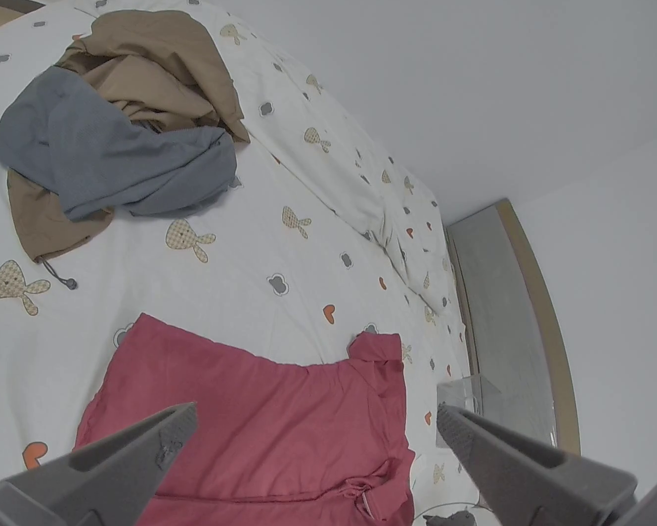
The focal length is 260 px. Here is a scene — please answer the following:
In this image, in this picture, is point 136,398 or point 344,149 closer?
point 136,398

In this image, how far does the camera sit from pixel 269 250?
494mm

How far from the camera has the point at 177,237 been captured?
0.37 metres

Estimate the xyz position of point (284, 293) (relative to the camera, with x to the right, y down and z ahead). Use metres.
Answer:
(-0.084, 0.057, 0.477)

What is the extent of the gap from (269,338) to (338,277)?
25.1 cm

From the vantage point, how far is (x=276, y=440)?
0.34 m

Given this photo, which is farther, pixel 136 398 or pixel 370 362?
pixel 370 362

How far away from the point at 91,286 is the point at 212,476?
0.974 ft

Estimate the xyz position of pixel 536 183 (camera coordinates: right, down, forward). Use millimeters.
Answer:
(1196, -472, 1220)

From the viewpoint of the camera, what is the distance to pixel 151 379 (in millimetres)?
257

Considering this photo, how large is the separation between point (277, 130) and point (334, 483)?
80.7 cm

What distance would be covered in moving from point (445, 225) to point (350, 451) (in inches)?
58.09

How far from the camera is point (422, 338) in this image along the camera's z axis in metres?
0.80

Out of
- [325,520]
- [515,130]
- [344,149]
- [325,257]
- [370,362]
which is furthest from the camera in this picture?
[515,130]

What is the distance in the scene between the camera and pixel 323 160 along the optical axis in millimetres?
674

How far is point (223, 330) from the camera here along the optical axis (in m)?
0.36

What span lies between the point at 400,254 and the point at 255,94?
24.99 inches

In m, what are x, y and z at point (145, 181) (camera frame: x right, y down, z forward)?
(-0.242, -0.113, 0.288)

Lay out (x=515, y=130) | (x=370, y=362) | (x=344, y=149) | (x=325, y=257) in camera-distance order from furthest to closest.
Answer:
1. (x=515, y=130)
2. (x=344, y=149)
3. (x=325, y=257)
4. (x=370, y=362)

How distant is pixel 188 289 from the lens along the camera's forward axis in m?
0.35

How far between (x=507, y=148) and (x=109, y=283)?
1539 millimetres

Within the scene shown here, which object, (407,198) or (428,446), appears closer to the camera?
(428,446)

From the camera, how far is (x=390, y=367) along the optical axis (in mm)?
547
